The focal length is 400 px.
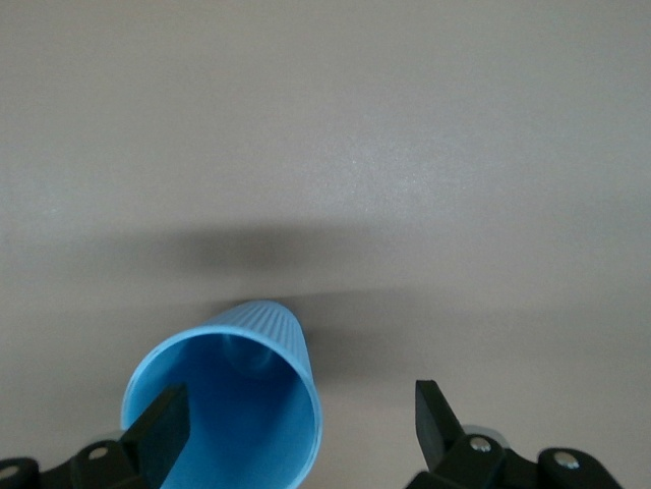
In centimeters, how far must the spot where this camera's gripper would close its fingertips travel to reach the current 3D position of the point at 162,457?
5.8

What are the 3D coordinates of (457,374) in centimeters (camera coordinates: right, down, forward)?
(9.1, 9.0, 27.5)

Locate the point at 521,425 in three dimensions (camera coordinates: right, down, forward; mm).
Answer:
(139, 128, 280)

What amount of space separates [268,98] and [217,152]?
4.8cm

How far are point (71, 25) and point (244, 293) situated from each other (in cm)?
20.4

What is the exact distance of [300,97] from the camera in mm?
254

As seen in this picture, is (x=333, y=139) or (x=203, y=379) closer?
(x=203, y=379)

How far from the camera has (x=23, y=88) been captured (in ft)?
0.83

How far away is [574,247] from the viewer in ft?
0.87

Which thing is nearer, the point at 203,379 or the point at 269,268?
the point at 203,379

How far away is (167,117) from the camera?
0.837 feet

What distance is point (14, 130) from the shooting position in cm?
25.5

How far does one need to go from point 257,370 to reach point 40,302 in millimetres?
157

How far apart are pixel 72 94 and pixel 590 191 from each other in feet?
1.14

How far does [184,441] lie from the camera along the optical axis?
0.476 ft

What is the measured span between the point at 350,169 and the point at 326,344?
4.74 inches

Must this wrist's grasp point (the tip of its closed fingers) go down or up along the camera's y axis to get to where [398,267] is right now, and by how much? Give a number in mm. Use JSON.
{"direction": "up", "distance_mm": 45}

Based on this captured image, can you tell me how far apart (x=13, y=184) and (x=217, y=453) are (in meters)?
0.22

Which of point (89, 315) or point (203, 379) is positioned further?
point (89, 315)

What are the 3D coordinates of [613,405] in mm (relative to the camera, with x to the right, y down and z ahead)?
(204, 114, 279)

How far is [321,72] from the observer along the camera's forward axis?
253 millimetres

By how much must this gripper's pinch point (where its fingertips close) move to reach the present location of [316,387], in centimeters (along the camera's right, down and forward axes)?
(0.3, 3.9, 11.2)

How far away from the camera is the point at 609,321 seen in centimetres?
27.2

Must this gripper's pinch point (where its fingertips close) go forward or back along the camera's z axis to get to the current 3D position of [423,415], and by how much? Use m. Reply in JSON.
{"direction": "back", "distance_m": 0.029}

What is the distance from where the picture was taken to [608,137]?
0.26 metres
